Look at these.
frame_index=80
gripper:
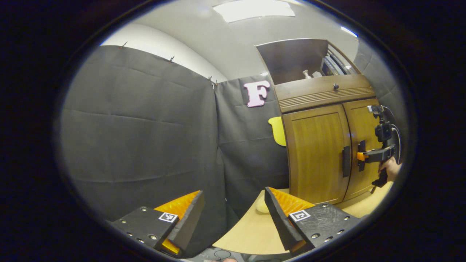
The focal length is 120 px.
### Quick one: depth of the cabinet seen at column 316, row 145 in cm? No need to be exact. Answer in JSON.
{"answer_cm": 38}

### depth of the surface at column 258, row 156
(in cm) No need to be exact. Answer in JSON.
{"answer_cm": 105}

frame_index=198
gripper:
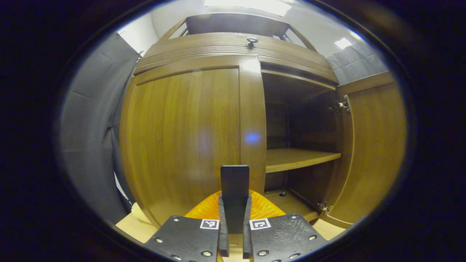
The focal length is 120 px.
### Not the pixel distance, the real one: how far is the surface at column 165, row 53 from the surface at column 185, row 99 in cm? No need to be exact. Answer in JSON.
{"answer_cm": 18}

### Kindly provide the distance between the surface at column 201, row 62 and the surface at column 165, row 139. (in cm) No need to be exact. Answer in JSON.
{"answer_cm": 15}

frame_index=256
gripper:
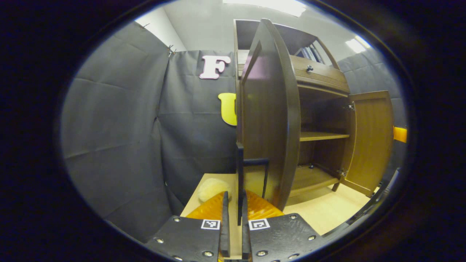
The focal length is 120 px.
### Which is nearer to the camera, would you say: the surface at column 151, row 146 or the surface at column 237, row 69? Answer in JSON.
{"answer": "surface at column 237, row 69"}

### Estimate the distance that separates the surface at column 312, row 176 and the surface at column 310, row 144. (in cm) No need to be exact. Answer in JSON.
{"answer_cm": 30}

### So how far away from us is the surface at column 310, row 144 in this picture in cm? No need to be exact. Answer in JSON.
{"answer_cm": 73}

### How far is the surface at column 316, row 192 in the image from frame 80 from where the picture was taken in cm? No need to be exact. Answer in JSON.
{"answer_cm": 35}

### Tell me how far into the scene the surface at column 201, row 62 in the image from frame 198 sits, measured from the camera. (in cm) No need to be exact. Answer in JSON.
{"answer_cm": 15}

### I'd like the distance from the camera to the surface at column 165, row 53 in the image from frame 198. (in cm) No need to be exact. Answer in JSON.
{"answer_cm": 18}

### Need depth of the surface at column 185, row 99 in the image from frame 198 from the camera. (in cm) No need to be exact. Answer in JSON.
{"answer_cm": 15}

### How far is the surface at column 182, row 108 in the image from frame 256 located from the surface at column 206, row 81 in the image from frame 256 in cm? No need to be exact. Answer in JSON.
{"answer_cm": 34}

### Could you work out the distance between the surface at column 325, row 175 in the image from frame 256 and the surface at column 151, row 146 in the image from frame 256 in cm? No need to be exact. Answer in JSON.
{"answer_cm": 118}

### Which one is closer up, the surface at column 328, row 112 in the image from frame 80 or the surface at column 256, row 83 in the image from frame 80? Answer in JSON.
{"answer": "surface at column 328, row 112 in the image from frame 80"}

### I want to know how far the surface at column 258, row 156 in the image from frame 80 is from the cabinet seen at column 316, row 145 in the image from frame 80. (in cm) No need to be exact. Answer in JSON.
{"answer_cm": 71}

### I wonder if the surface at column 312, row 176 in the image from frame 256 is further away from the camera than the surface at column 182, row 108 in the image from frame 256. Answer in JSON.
{"answer": false}

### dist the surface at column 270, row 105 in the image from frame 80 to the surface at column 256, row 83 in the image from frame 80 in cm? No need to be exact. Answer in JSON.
{"answer_cm": 38}

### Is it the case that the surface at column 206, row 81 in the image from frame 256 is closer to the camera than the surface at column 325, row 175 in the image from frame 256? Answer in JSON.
{"answer": false}

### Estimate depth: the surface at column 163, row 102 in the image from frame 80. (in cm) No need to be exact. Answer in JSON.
{"answer_cm": 72}

